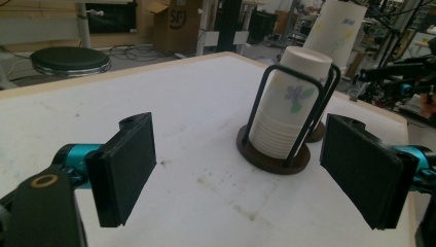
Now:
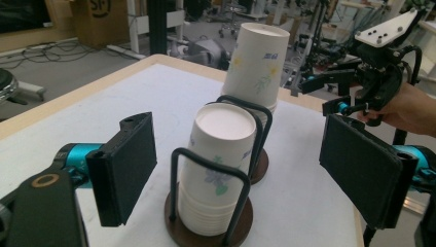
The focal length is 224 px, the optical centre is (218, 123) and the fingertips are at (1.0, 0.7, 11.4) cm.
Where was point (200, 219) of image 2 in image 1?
[270, 137]
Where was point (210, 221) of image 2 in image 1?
[278, 140]
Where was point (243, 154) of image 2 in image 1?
[320, 78]
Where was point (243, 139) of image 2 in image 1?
[323, 63]
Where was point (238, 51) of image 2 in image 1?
[320, 19]
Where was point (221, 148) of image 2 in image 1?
[306, 67]
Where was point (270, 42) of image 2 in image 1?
[350, 10]
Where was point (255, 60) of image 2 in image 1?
[334, 24]
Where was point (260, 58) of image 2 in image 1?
[339, 23]
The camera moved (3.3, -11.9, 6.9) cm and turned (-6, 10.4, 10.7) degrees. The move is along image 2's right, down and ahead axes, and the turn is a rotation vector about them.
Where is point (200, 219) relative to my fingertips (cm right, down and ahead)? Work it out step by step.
In image 1: (270, 137)
Lens distortion: small
With the camera's turn undone = (270, 137) rotated by (6, -10.4, -10.7) degrees = (228, 108)
Disparity in y = 108 - 219 = -111 px
Pixels from centre = 108 - 123 = -15 px
Depth = (focal length * move down - pixels from centre * move ahead) / disparity = (224 * (-11.9) - (-15) * 6.9) / (-111) = (-2665.6 - (-103.5)) / (-111) = -2562.1 / (-111) = 23.1 cm
Right of the camera = (x - centre x) * depth / focal length = (200 - 218) * 23.1 / 224 = -1.9 cm
Down from the camera = (y - centre y) * depth / focal length = (219 - 123) * 23.1 / 224 = 9.9 cm
Offset = (right, down, depth) - fingertips = (-1.9, 9.9, 23.1) - (1.0, 0.7, 11.4) = (-2.9, 9.2, 11.7) cm
Is that point where the fingertips would close? no
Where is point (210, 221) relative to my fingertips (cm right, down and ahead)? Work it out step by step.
In image 1: (278, 140)
Lens distortion: small
With the camera's turn undone = (278, 140) rotated by (6, -10.4, -10.7) degrees = (236, 109)
Disparity in y = 109 - 221 = -112 px
Pixels from centre = 109 - 123 = -14 px
Depth = (focal length * move down - pixels from centre * move ahead) / disparity = (224 * (-11.9) - (-14) * 6.9) / (-112) = (-2665.6 - (-96.6)) / (-112) = -2569 / (-112) = 22.9 cm
Right of the camera = (x - centre x) * depth / focal length = (210 - 218) * 22.9 / 224 = -0.8 cm
Down from the camera = (y - centre y) * depth / focal length = (221 - 123) * 22.9 / 224 = 10.0 cm
Offset = (right, down, depth) - fingertips = (-0.8, 10.0, 22.9) - (1.0, 0.7, 11.4) = (-1.8, 9.3, 11.5) cm
Is that point where the fingertips would close? no
